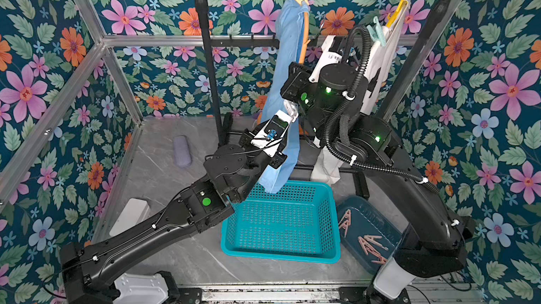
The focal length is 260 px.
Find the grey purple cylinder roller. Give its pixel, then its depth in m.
(180, 142), 1.106 m
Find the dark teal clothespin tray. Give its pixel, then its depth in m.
(364, 228), 0.890 m
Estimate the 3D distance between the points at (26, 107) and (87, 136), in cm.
25.5
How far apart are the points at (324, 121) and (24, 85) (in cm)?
73.8
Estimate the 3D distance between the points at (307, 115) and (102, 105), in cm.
86.4
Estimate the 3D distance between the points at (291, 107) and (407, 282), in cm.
44.4
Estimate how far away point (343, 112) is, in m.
0.391
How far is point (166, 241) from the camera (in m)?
0.432
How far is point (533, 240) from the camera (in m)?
0.627
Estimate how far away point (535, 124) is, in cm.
61.9
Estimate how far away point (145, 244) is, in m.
0.422
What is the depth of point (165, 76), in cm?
108.0
